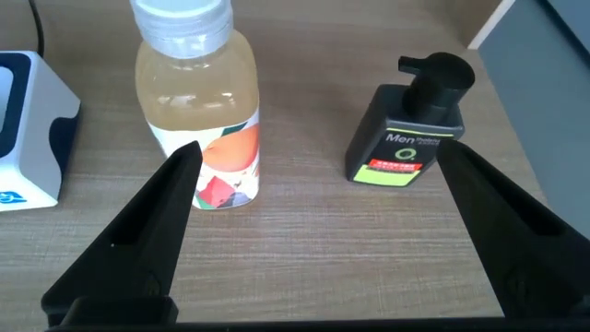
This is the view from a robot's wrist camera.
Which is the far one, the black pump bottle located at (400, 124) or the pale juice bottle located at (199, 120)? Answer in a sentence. Between the black pump bottle located at (400, 124) and the pale juice bottle located at (199, 120), the one lying at greater depth is the black pump bottle.
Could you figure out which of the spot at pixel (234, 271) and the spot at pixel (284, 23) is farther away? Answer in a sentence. Of the spot at pixel (234, 271) and the spot at pixel (284, 23), the one sitting further away is the spot at pixel (284, 23).
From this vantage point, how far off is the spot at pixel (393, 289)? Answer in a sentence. The picture puts the spot at pixel (393, 289) at a depth of 25.6 cm.
